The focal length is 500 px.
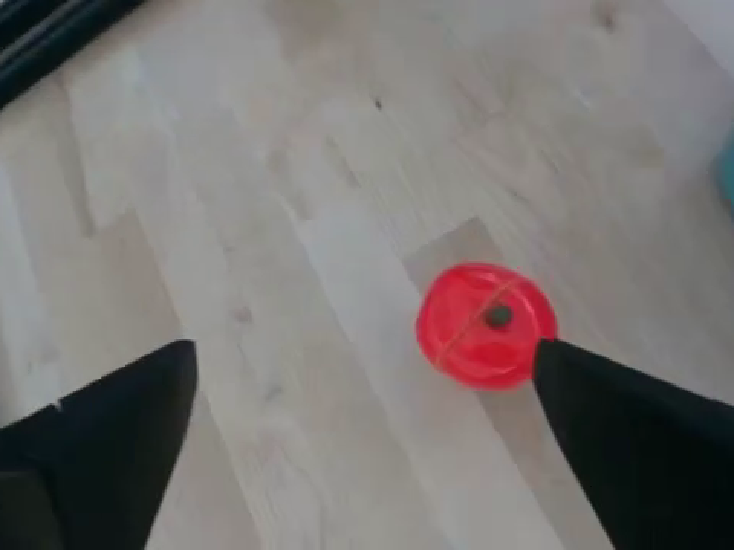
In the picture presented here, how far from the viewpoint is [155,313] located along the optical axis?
0.989 ft

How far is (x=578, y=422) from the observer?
0.095m

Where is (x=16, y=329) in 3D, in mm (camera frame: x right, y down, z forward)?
(-246, 38, 325)

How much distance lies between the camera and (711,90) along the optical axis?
0.254 metres

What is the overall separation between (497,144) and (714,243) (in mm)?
110

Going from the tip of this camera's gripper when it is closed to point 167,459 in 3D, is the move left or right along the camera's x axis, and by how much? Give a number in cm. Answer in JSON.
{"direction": "left", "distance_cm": 3.8}

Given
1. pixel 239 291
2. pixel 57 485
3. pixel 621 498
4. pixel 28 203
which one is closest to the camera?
pixel 57 485

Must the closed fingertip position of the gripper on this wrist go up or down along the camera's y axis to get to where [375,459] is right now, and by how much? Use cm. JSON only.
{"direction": "down", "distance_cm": 7.3}

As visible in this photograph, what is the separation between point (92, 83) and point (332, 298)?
260 mm

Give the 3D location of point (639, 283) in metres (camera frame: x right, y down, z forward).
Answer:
(0.127, 0.004, 0.242)

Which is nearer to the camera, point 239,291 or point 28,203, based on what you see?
point 239,291

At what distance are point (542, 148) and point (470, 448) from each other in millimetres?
157

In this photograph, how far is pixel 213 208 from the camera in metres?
0.308

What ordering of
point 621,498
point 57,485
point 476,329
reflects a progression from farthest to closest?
point 476,329 > point 621,498 > point 57,485

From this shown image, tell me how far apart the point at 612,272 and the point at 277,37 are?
249 mm

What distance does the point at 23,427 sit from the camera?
2.49 inches

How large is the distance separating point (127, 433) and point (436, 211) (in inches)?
8.71

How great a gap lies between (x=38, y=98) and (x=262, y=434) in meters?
0.321

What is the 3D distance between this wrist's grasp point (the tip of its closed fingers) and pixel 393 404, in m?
0.154

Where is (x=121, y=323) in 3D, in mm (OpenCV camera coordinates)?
(-158, 31, 306)

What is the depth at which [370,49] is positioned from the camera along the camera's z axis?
30.6 cm

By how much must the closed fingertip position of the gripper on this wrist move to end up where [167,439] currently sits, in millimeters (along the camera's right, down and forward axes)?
(-38, 10, -21)

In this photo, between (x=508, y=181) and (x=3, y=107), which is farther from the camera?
(x=3, y=107)

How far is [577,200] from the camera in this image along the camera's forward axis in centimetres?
25.8

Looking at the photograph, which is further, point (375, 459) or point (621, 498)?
point (375, 459)

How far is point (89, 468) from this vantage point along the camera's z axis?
0.064 metres

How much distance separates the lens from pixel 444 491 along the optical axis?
241mm
